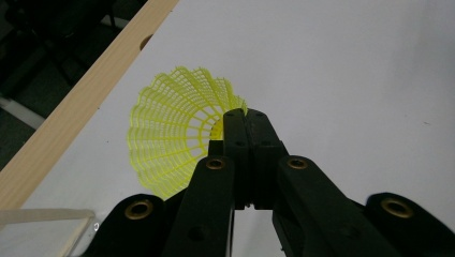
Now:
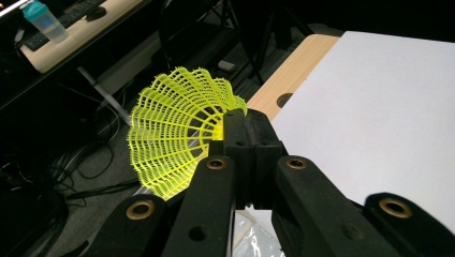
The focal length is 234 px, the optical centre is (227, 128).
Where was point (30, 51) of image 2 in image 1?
out of view
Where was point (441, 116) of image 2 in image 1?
[320, 37]
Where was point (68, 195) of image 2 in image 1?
out of view
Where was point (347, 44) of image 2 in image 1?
out of view
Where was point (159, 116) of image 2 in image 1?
moved
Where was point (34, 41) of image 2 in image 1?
out of view
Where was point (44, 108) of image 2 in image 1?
out of view
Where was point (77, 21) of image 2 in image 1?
out of view
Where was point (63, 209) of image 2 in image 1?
out of view
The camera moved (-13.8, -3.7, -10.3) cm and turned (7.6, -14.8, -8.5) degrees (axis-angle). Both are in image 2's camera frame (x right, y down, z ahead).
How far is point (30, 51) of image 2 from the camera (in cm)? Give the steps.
In image 1: out of view, so can't triangulate
Depth by eye ≈ 103.2 cm
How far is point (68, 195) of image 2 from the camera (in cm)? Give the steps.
In image 1: out of view, so can't triangulate
Depth by eye ≈ 145.6 cm
